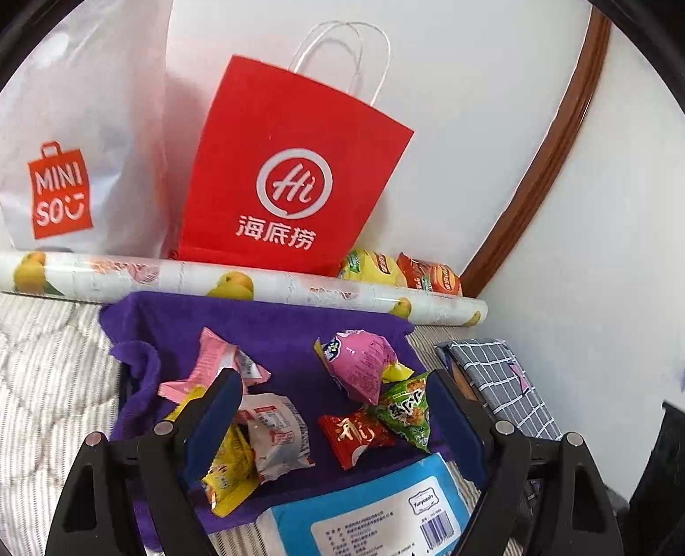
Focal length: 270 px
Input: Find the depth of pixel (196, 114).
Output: Somewhere near 278 millimetres.
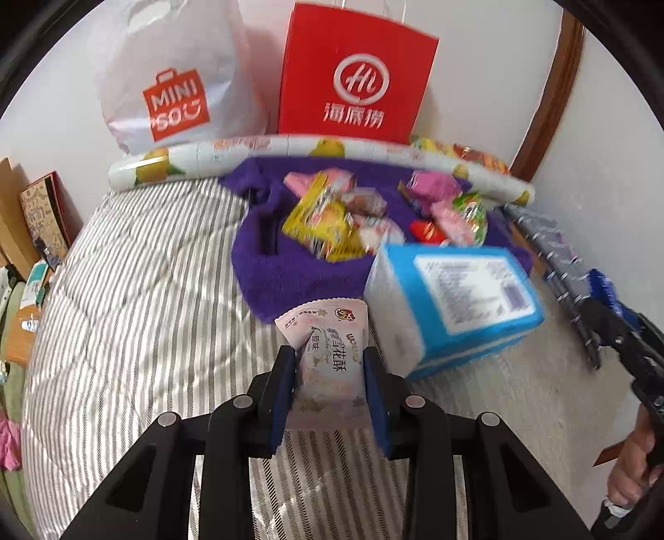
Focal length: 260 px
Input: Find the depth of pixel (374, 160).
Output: Somewhere near 341 millimetres.
